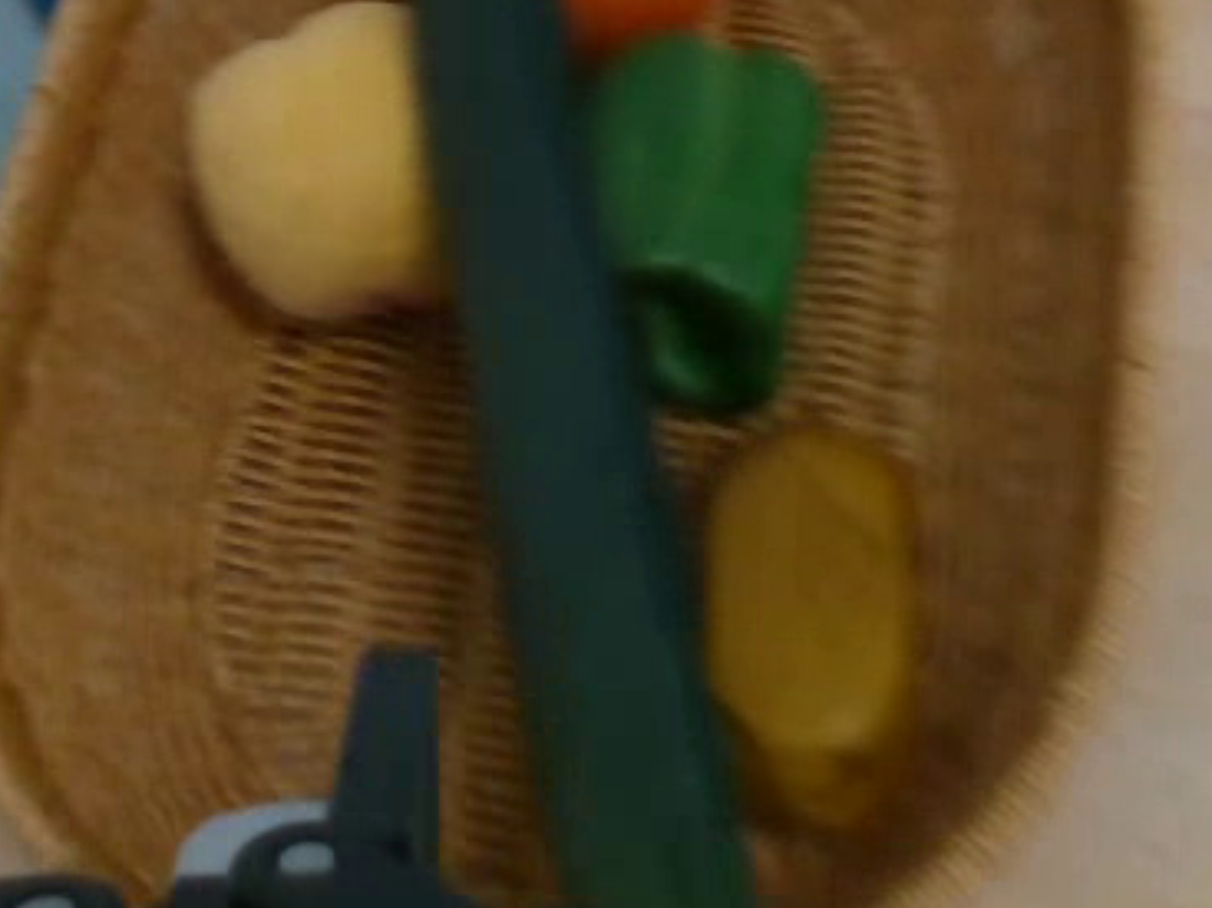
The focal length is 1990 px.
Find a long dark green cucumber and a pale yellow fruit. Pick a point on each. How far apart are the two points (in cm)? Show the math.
Long dark green cucumber: pixel (566, 444), depth ~ 39.7 cm
Pale yellow fruit: pixel (315, 156), depth ~ 46.3 cm
Gap in the image plane ~ 8.9 cm
Depth gap = 46.3 - 39.7 = 6.6 cm
Total distance = sqrt(gap in the image plane**2 + depth gap**2) = sqrt(8.9**2 + 6.6**2) = 11.1 cm
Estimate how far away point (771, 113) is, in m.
0.477
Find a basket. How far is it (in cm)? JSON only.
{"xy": [1111, 338], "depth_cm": 43.8}
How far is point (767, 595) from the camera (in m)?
0.419
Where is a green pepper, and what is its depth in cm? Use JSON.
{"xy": [718, 206], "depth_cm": 46.0}
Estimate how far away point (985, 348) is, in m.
0.499
